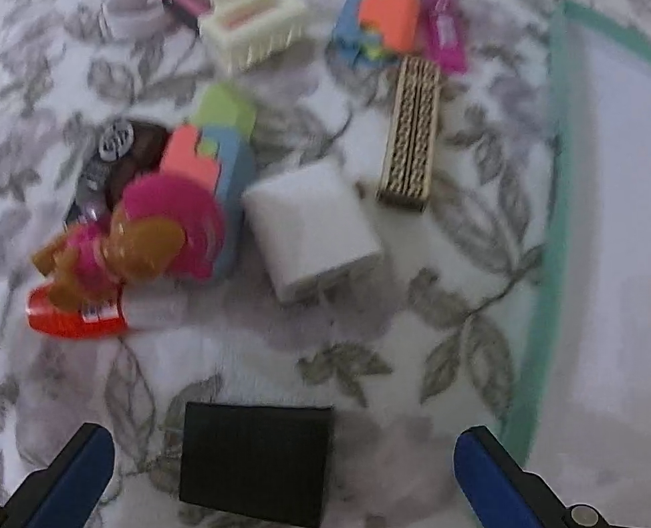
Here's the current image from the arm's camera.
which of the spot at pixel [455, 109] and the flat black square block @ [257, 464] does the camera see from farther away The spot at pixel [455, 109]
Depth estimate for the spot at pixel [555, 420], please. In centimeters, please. Around 14.4 cm
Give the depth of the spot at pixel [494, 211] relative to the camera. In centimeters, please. Around 17.3 cm
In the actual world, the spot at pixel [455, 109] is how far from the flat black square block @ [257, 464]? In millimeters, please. Around 181 mm
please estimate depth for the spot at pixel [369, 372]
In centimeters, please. Around 15.6 cm
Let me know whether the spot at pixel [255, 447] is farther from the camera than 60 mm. Yes
